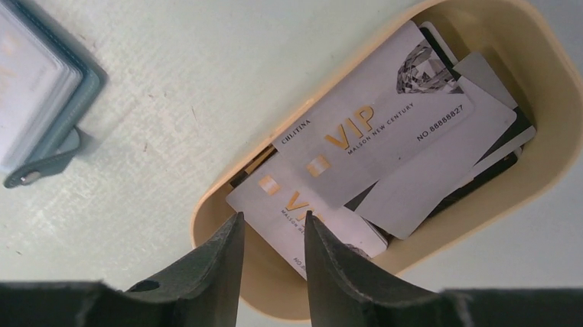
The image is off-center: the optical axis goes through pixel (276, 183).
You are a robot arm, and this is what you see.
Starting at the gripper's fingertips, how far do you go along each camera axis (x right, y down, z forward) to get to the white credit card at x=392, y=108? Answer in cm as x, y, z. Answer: (5.7, -5.3, 0.9)
